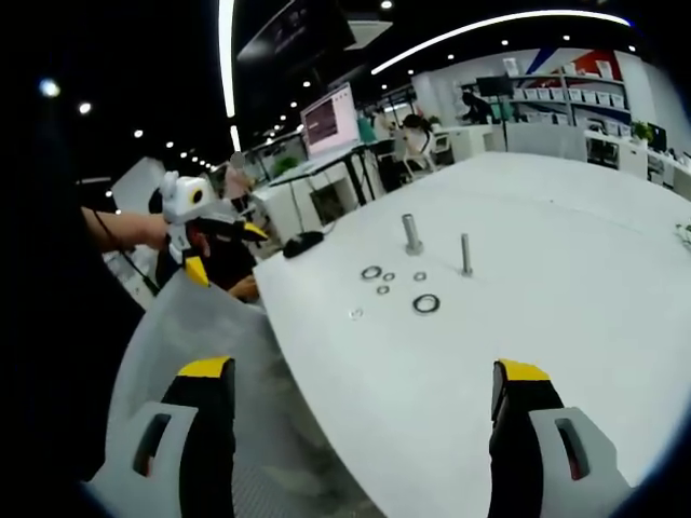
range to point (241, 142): 4.1 m
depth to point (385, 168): 2.5 m
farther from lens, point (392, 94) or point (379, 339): Point (392, 94)
